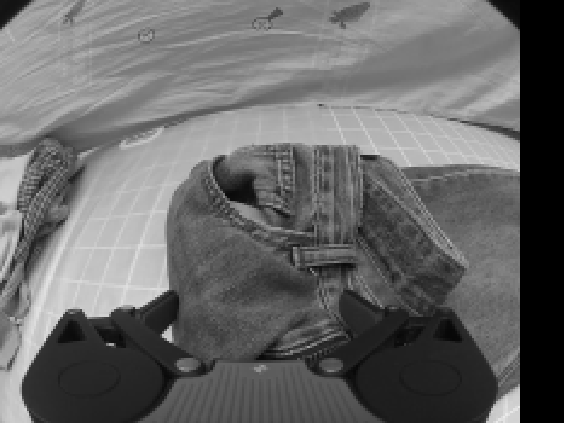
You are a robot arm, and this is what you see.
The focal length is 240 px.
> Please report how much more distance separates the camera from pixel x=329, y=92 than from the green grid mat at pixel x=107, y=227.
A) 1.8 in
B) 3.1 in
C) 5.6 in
B)
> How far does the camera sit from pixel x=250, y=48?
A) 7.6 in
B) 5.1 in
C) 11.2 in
C)
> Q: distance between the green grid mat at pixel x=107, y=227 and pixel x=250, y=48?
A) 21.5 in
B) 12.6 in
B)
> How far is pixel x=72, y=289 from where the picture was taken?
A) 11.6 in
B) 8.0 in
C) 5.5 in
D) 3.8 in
B)
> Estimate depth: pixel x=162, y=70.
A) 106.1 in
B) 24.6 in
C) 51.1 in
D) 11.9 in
D)
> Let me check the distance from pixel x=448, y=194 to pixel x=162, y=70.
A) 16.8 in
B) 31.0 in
A)
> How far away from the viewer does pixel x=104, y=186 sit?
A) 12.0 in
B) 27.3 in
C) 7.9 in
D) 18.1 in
A)
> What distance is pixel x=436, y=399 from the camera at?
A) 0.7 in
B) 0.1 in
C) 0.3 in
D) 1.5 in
D)
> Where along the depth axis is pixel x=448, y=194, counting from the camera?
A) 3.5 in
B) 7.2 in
B)
